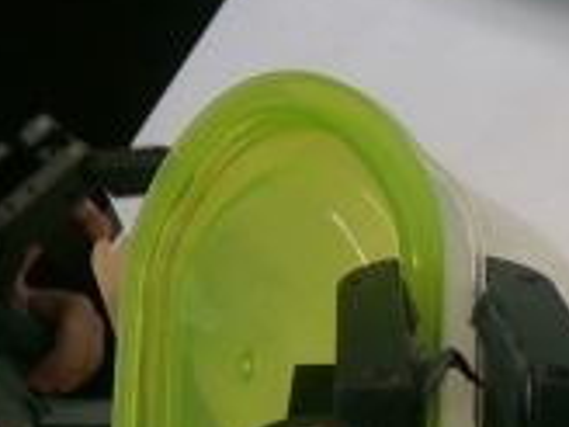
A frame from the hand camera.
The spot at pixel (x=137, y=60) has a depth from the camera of 116.1 cm.
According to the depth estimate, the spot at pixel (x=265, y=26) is 45.1 cm from the camera.
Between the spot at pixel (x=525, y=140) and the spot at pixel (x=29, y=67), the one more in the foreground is the spot at pixel (x=525, y=140).
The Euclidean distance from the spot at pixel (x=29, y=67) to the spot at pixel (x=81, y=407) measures 94.3 cm.
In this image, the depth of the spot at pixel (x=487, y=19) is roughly 29.4 cm.
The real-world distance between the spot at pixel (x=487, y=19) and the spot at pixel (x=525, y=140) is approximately 6.8 cm.
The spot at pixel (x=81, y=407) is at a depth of 26.5 cm.
